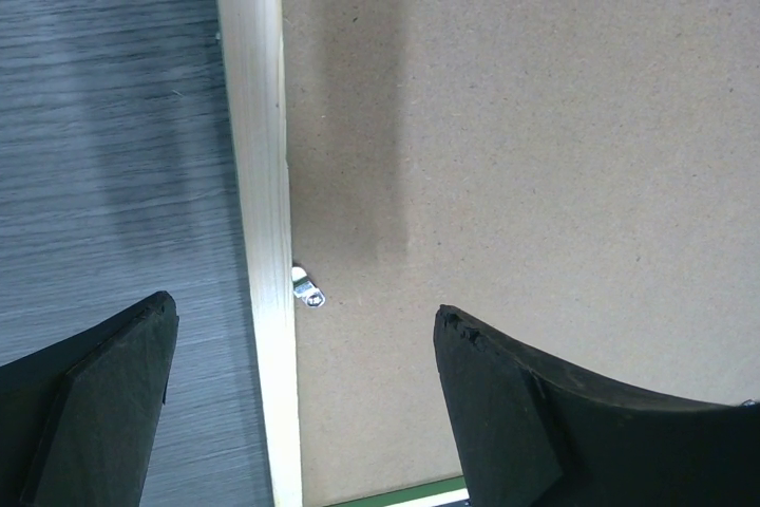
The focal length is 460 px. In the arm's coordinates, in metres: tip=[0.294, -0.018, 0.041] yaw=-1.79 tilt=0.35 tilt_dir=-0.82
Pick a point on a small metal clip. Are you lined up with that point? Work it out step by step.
Small metal clip: pixel (307, 293)
Spot straight below the gripper: (292, 263)
Error right in the image ≈ 0.006 m
Error up in the image ≈ -0.018 m
Image right, in the arm's axes = (cos(yaw), sin(yaw)) = (cos(-1.79), sin(-1.79)) = (-0.217, -0.976)
Image up, in the arm's axes = (-sin(yaw), cos(yaw)) = (0.976, -0.217)
Move = error right · image right + error up · image up = 0.006 · (-0.217, -0.976) + (-0.018) · (0.976, -0.217) = (-0.019, -0.002) m
New position = tip + move = (0.294, -0.018) + (-0.019, -0.002) = (0.275, -0.020) m
Length of the move = √((-0.019)² + (-0.002)²) = 0.019 m
Lined up (within 0.02 m)? 0.019 < 0.02, so yes
